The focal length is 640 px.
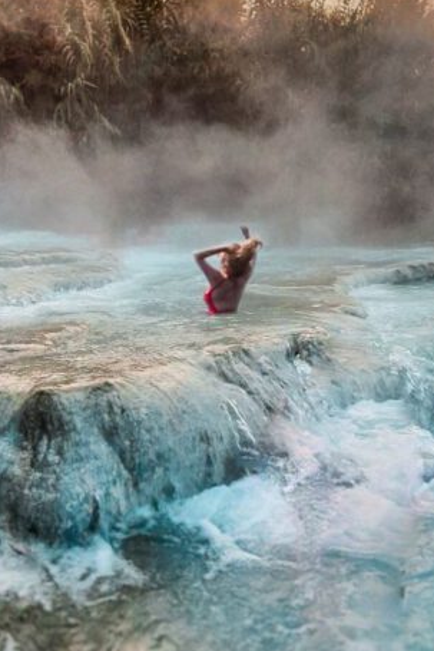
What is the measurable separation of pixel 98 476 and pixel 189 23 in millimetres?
13958

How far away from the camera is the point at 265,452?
3.44 m

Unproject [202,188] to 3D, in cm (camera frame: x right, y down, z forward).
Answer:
(-34, -329, 1499)

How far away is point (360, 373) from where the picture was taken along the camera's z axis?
4059mm

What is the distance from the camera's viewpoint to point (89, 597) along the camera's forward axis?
2.46m

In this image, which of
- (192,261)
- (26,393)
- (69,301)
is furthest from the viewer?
(192,261)

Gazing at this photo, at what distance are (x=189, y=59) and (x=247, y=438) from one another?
13219 mm

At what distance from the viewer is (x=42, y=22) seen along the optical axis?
43.6 feet

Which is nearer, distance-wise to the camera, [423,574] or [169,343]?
[423,574]

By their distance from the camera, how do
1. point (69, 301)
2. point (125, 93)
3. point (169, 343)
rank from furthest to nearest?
1. point (125, 93)
2. point (69, 301)
3. point (169, 343)

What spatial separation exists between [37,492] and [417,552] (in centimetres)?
163

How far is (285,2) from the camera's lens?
1514cm

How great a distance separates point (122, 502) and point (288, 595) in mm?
869

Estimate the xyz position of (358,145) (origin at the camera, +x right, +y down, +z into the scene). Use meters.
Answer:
(3.44, -4.41, 15.27)

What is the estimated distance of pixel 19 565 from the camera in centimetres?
265

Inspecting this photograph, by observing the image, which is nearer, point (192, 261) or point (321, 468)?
point (321, 468)

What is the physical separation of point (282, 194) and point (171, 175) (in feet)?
8.88

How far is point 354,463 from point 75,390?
150cm

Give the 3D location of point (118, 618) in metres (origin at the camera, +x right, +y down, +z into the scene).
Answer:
(-0.34, 1.00, 2.34)

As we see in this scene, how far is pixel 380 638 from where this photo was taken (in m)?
2.29

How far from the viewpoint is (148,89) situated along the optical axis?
1459 cm

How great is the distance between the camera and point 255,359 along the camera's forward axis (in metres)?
3.82

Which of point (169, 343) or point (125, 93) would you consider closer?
point (169, 343)
